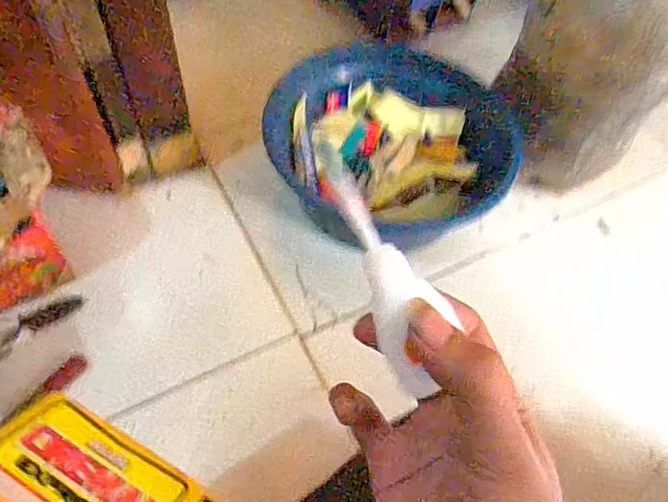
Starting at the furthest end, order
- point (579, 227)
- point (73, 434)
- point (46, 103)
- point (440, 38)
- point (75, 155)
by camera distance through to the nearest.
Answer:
point (440, 38), point (579, 227), point (75, 155), point (46, 103), point (73, 434)

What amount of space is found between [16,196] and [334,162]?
0.41 metres

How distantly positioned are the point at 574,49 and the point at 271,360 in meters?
0.56

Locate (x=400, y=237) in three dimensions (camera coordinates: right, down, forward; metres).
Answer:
(0.099, -0.021, 0.763)

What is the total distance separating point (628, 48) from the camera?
620 millimetres

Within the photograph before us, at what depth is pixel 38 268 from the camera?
623 mm

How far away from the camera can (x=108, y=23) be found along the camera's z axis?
58.1 cm

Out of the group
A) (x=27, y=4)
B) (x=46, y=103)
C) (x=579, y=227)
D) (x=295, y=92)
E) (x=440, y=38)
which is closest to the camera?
(x=27, y=4)

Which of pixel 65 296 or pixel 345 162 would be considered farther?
pixel 345 162

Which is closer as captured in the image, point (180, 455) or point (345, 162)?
point (180, 455)

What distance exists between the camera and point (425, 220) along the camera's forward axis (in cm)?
76.4

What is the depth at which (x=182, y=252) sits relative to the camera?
71.6 cm

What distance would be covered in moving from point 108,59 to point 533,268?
2.096 feet

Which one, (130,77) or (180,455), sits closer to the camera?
(180,455)

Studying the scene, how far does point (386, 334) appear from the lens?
202 millimetres

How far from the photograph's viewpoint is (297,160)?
2.480 feet

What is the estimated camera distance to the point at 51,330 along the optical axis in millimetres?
633

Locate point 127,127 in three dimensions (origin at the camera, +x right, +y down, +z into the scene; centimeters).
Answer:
(-27.5, -16.5, 68.1)

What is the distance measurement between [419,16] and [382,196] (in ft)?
1.61

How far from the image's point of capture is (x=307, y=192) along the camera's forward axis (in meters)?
0.76

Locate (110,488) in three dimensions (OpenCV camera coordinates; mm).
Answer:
(-106, 113, 244)

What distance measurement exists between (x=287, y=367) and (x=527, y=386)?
1.059ft

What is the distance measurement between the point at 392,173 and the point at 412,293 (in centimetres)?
56.8
